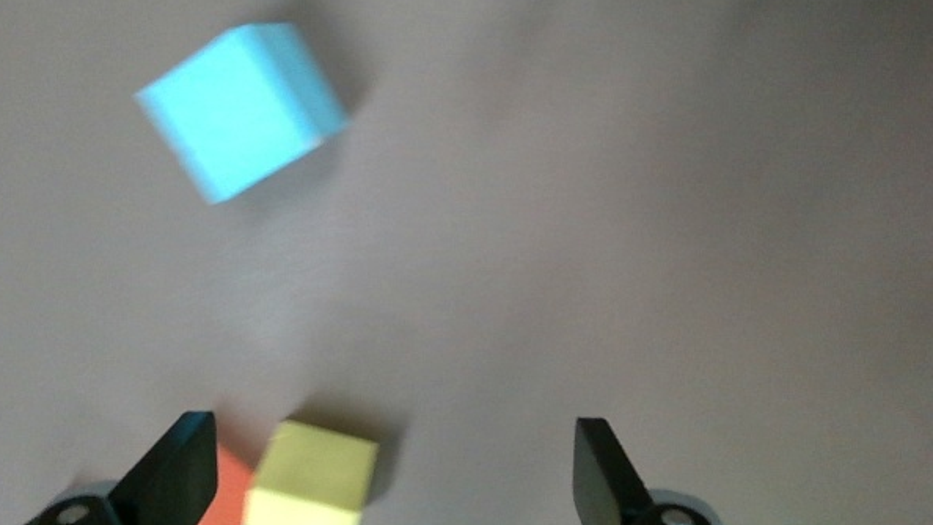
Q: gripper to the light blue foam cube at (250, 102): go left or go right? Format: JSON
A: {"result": "left"}
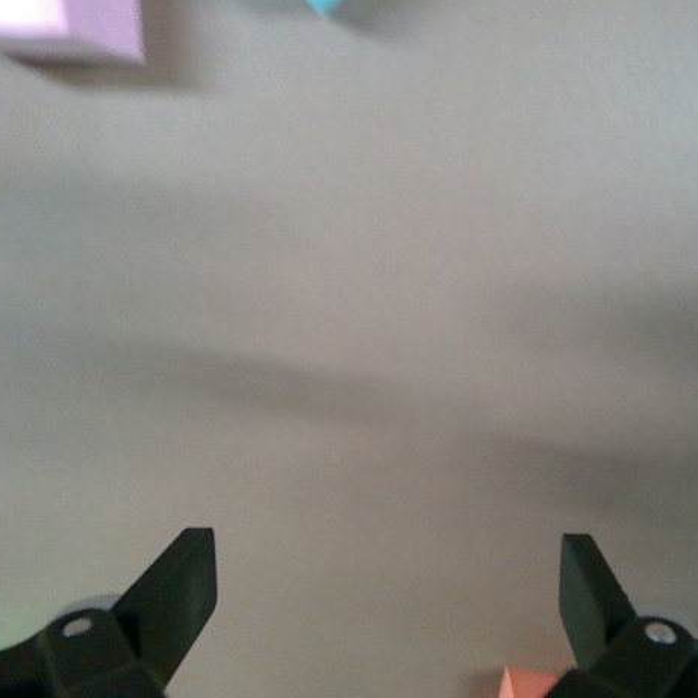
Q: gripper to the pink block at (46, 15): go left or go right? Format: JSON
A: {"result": "left"}
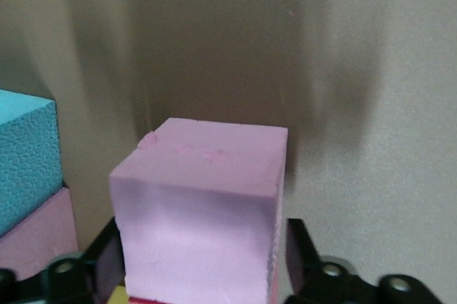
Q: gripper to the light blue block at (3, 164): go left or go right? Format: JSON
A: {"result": "left"}
